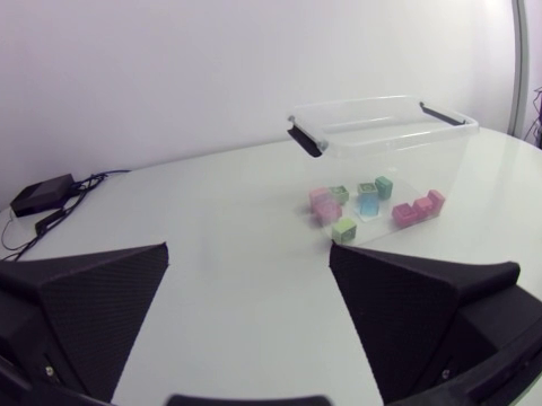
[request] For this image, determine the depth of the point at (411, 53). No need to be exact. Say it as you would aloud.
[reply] Sixty-six centimetres
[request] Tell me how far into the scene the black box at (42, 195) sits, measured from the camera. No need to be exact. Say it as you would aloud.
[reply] Fifty-two centimetres
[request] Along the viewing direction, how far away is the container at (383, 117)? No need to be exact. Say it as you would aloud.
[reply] Forty-three centimetres
